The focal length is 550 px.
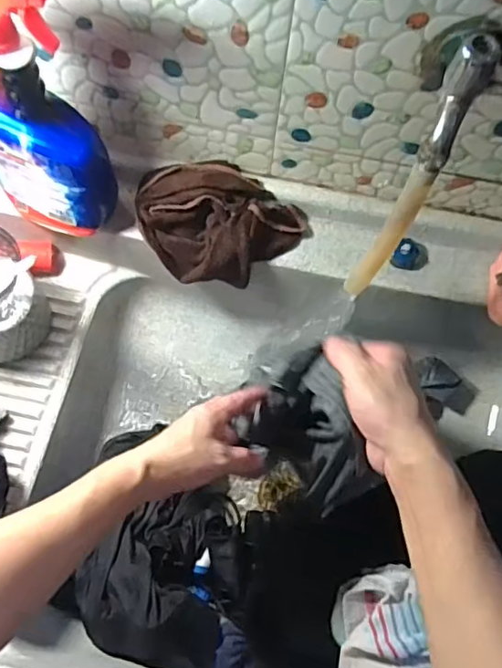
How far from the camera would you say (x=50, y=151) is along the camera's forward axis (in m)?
0.521

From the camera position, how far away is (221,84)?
20.57 inches

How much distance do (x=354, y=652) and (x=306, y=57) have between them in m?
0.532

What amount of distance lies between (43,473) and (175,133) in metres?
0.390

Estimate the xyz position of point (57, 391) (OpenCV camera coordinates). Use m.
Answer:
(-0.219, 0.066, 0.614)

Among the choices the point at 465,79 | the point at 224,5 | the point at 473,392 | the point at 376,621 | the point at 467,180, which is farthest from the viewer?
the point at 473,392

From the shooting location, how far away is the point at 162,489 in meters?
0.444

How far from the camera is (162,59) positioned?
510 millimetres

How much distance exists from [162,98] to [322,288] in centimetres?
26.0

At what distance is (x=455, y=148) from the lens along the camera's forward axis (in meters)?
0.542

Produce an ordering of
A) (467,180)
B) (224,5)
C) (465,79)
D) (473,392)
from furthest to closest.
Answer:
1. (473,392)
2. (467,180)
3. (224,5)
4. (465,79)

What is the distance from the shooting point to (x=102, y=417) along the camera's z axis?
708mm

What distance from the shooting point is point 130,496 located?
421 millimetres

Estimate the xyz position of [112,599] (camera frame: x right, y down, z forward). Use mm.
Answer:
(-144, 276, 553)

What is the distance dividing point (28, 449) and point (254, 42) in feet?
1.478

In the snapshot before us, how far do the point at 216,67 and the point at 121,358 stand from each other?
383 millimetres

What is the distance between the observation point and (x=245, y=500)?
717 mm

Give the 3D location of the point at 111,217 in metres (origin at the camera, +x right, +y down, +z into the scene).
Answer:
(-0.158, -0.130, 0.625)

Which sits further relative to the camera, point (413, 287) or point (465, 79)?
point (413, 287)

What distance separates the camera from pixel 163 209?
597 mm

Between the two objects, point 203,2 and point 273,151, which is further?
point 273,151

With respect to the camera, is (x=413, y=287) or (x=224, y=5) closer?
(x=224, y=5)

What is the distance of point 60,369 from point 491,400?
0.538 meters
